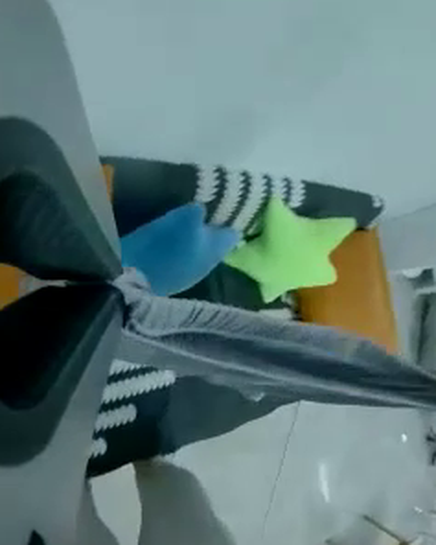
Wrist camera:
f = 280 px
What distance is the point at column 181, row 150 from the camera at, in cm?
The point at column 181, row 150 sits about 56.1cm away.

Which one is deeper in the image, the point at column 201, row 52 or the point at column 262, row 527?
It's the point at column 262, row 527.

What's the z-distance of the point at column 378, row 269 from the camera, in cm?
About 99.6cm from the camera.

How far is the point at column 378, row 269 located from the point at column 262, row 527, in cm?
I'd say 158.8cm.

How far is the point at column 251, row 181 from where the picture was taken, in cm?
About 69.1cm from the camera.

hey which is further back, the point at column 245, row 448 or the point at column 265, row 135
the point at column 245, row 448

